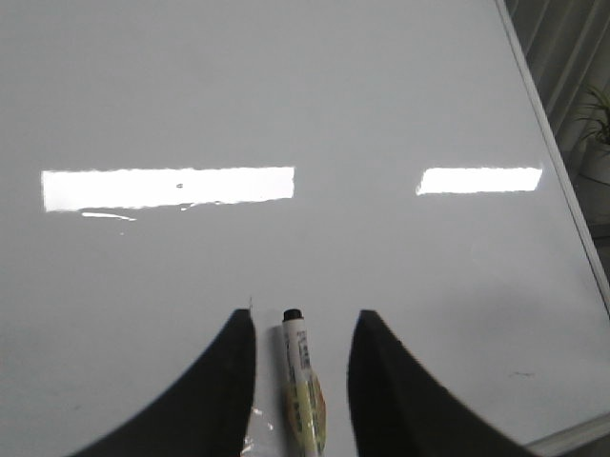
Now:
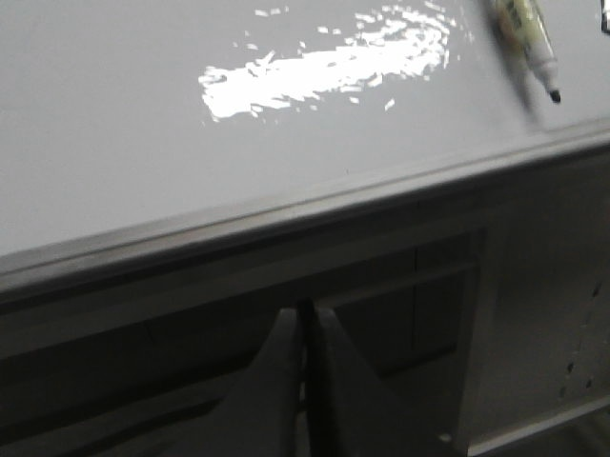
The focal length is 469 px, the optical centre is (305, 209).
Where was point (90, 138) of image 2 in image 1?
out of view
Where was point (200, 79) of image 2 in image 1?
out of view
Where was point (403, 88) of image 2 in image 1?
out of view
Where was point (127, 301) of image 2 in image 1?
out of view
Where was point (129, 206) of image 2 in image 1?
out of view
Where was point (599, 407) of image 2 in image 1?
out of view
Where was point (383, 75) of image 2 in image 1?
out of view
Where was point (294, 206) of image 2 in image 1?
out of view
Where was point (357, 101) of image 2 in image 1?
out of view
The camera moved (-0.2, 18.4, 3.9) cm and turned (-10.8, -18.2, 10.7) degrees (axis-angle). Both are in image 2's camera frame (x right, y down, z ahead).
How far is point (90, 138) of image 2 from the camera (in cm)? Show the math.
Match in image 1: out of view, so can't triangulate
Depth by eye: about 24.8 cm
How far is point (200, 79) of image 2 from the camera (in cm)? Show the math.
Match in image 1: out of view, so can't triangulate
Depth by eye: about 26.4 cm
